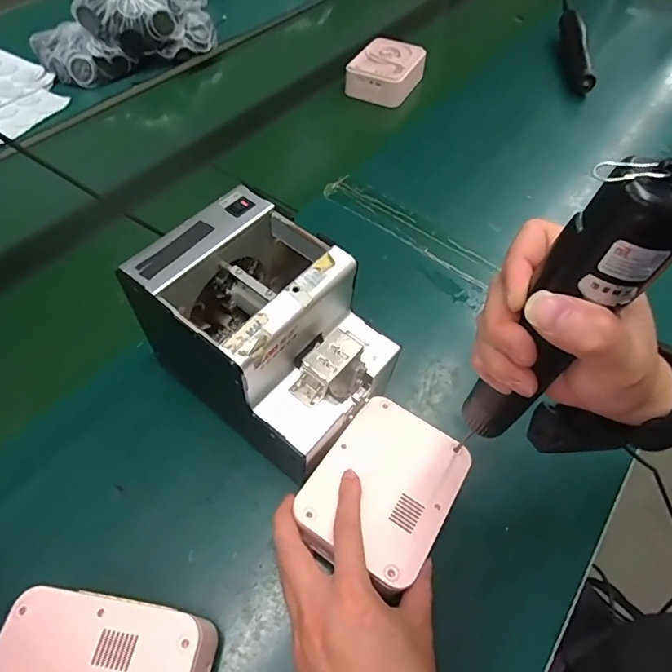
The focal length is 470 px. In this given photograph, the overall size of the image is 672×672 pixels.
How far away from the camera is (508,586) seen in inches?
14.49

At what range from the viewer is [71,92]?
0.71 metres

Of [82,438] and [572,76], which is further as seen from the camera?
[572,76]

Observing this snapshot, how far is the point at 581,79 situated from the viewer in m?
0.75

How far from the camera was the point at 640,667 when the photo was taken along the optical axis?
13.07 inches

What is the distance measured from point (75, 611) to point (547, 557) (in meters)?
0.35

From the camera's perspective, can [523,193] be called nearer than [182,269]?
No

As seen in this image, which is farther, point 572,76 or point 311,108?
point 311,108

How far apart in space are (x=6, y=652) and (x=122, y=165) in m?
0.77

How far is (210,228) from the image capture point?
35.4 cm

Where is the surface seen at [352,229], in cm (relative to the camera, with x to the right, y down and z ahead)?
(2.1, -13.1, 57.4)

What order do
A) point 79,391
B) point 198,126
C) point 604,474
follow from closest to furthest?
point 604,474, point 79,391, point 198,126

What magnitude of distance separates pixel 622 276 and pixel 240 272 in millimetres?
250

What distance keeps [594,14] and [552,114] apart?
0.45 meters

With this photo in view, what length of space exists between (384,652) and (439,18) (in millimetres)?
1588

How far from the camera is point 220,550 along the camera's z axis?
14.63 inches

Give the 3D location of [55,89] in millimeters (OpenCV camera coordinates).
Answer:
(-434, -381, 723)

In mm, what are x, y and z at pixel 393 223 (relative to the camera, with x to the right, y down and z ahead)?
(71, -140, 580)

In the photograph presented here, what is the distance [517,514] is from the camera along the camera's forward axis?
0.40 metres

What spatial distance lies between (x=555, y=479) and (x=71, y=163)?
816 mm

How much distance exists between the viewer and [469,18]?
137.5cm

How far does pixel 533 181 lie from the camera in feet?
2.18

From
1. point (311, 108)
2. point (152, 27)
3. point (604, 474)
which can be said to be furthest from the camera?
point (311, 108)
